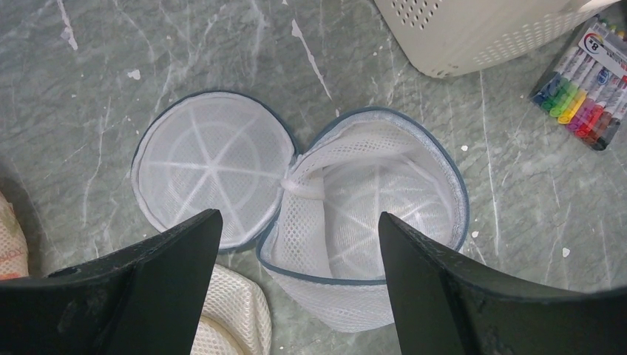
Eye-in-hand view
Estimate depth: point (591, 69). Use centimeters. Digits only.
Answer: 36.8
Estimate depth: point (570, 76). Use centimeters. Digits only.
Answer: 36.5
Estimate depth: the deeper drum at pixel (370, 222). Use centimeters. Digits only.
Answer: 32.8
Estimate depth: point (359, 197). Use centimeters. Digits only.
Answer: 33.1
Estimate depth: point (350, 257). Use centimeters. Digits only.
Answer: 32.3
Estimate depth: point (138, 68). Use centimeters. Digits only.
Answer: 33.2
